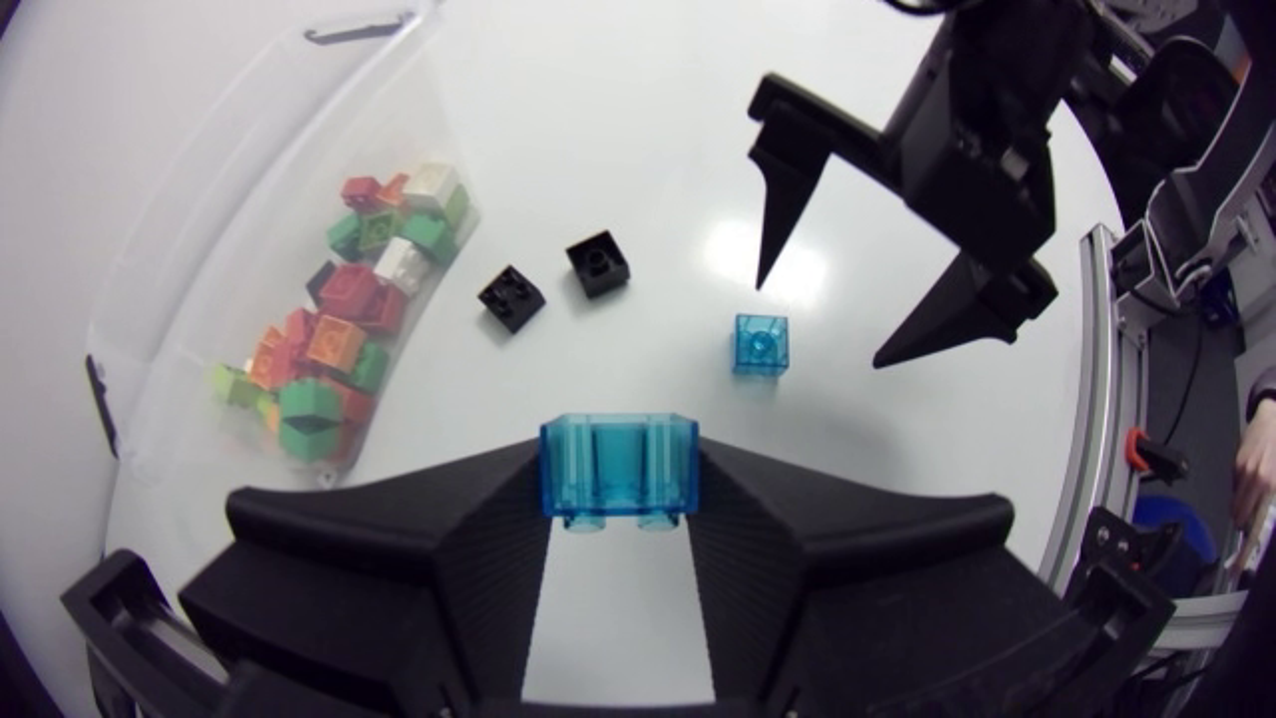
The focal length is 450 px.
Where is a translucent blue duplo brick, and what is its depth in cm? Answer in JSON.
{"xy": [621, 459], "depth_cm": 9.1}
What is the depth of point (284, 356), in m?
0.185
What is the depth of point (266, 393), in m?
0.178
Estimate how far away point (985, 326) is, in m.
0.150
